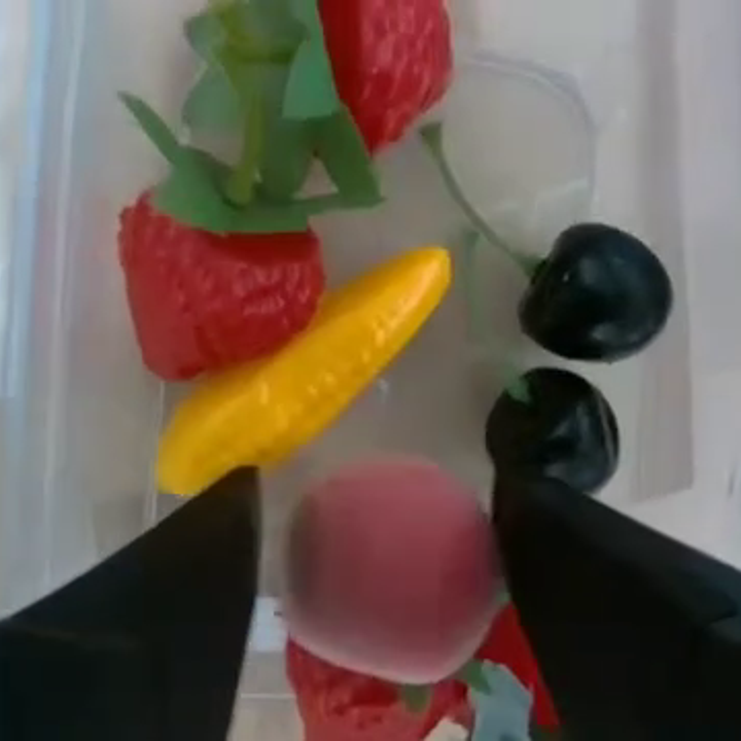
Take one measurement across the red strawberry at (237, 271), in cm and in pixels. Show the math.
True span: about 2.9 cm
Edge pixels: (129, 293), (319, 255)
Apparent span = sqrt((319 - 129)^2 + (293 - 255)^2) = 194 px
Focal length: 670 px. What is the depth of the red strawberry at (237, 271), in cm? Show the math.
Depth = focal length * true span / apparent span = 670 * 2.9 / 194 = 10.0 cm
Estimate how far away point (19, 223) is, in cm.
11.3
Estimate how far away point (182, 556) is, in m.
0.07
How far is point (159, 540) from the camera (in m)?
0.08
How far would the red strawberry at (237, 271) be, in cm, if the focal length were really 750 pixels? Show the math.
Depth = focal length * true span / apparent span = 750 * 2.9 / 194 = 11.2 cm
